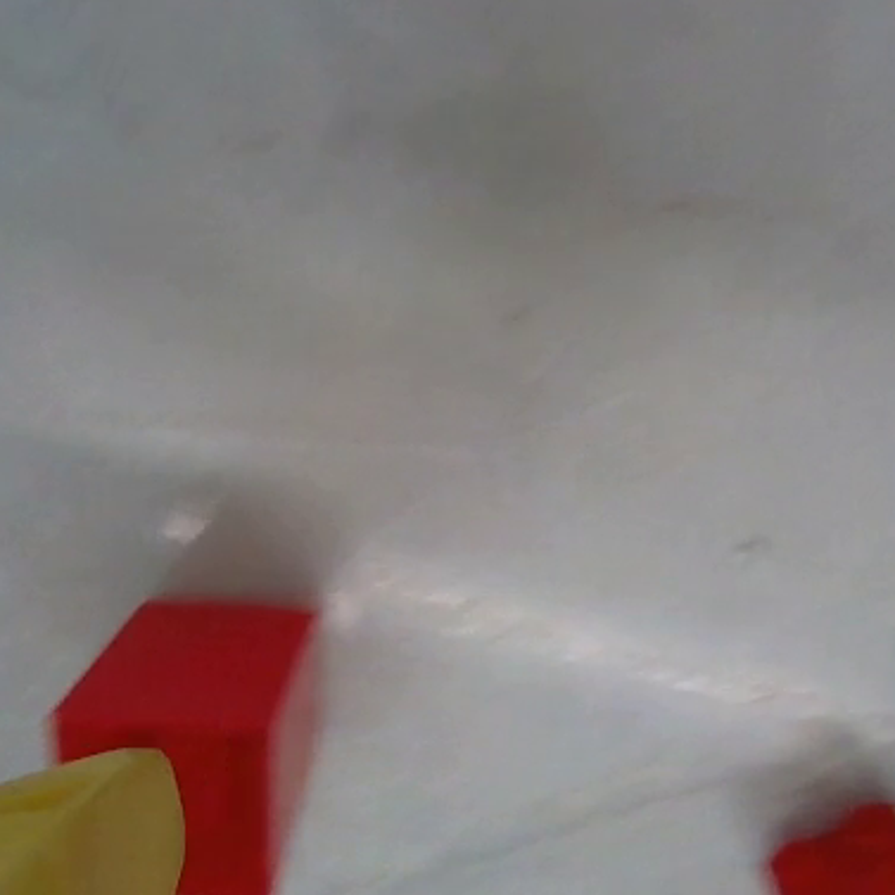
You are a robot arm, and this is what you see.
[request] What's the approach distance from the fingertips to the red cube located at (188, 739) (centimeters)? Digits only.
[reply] 3.4
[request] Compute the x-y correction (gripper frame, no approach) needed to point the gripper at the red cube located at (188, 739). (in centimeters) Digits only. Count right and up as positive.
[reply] -5.0, -2.5
